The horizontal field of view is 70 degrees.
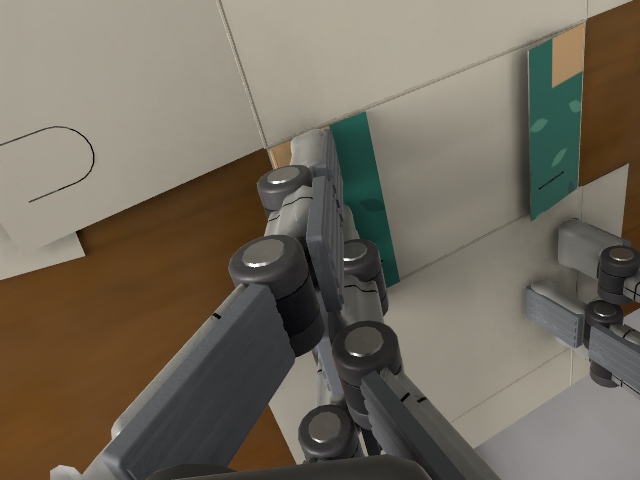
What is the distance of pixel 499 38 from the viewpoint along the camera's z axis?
0.546 ft

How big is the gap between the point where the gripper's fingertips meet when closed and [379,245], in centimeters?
3.1

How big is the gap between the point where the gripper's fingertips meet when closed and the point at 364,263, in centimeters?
2.9

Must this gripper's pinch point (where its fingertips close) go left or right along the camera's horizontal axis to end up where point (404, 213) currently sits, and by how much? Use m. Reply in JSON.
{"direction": "right", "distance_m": 0.027}

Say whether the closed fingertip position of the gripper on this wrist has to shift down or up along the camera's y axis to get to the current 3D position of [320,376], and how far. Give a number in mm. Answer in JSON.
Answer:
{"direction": "down", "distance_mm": 37}

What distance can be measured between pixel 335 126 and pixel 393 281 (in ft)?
0.233

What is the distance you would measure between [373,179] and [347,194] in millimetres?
11

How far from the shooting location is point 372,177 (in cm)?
16.5

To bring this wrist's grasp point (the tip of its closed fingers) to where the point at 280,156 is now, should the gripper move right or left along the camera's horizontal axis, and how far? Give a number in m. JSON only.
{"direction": "left", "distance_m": 0.018}

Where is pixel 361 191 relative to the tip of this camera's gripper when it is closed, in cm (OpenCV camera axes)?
(0.9, -2.1, 1.2)

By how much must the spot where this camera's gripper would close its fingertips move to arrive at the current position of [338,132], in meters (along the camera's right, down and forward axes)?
(0.001, -0.039, -0.001)

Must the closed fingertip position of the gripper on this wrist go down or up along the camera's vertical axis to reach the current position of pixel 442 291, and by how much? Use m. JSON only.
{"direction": "down", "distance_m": 0.019}

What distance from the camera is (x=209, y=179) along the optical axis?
5.65 inches

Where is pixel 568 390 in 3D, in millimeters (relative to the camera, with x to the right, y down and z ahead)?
(347, 210, 643)

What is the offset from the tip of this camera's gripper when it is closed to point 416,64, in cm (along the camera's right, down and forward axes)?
(2.7, -6.3, 0.3)

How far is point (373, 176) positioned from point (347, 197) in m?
0.012

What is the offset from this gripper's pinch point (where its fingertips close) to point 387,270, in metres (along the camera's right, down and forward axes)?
(0.022, 0.009, 0.032)

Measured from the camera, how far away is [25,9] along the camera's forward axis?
0.104 metres

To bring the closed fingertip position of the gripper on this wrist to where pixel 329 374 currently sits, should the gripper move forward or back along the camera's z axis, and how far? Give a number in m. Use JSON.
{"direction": "back", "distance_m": 0.042}

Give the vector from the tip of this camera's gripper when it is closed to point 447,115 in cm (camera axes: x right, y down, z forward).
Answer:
(4.2, -5.0, 1.6)
